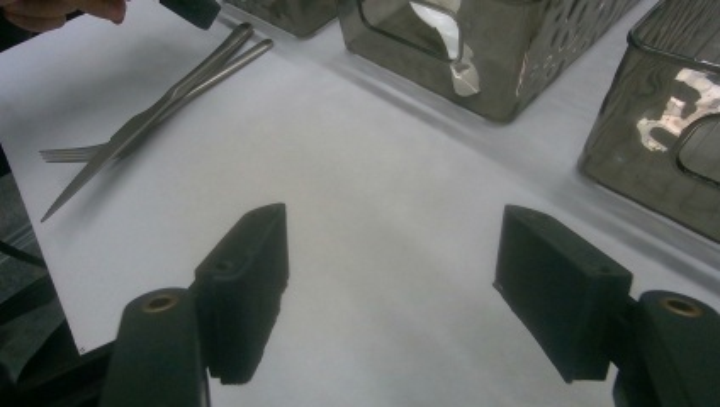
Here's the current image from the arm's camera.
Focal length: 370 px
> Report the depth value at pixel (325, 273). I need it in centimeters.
18.9
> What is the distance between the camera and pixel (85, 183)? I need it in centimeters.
26.0
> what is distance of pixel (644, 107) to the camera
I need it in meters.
0.146
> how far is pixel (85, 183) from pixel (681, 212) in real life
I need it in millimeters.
353
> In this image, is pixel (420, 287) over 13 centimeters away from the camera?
yep
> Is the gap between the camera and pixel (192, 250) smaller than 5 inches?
nope
